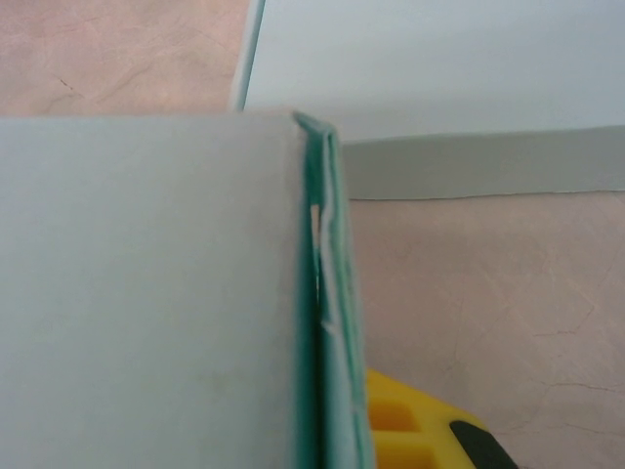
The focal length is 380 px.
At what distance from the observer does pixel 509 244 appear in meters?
0.144

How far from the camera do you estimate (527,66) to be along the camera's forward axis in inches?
4.83

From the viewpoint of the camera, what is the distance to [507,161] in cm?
13.0

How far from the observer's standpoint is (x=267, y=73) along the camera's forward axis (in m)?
0.153

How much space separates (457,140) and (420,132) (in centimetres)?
1.2

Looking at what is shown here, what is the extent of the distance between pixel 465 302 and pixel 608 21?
10.2cm

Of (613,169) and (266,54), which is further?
(266,54)

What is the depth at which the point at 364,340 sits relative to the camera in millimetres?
145

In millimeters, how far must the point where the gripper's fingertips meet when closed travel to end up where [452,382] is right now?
65

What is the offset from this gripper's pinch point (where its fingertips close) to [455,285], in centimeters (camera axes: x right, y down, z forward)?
(5.4, -1.6, 5.1)

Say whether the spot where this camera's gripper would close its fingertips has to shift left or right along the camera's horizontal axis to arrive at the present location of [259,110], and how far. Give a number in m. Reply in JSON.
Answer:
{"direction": "left", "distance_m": 0.020}

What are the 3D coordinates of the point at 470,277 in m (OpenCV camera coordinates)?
(0.061, 0.015, 0.144)

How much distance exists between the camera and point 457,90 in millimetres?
127

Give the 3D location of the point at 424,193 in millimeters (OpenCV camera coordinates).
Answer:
(47, -17, 156)

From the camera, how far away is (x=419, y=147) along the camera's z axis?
12.9 centimetres

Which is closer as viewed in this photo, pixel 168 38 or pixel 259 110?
pixel 259 110

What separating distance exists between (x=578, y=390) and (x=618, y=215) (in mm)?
64

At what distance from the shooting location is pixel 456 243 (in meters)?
0.150

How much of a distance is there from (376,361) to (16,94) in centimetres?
30.3

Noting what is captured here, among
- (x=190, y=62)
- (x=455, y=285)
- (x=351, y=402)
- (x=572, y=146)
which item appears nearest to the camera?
(x=351, y=402)

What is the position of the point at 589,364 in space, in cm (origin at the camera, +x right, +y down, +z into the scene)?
(9.2, 4.2, 12.4)

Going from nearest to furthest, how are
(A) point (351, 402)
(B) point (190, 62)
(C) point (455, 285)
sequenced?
(A) point (351, 402) → (C) point (455, 285) → (B) point (190, 62)

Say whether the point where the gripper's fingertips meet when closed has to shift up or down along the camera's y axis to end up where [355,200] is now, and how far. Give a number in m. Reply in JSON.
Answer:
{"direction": "up", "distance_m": 0.050}

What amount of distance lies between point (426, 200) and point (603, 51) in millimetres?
73

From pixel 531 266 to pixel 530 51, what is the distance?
2.90 inches

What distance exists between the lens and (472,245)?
0.485 ft

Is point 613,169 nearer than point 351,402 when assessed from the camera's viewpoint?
No
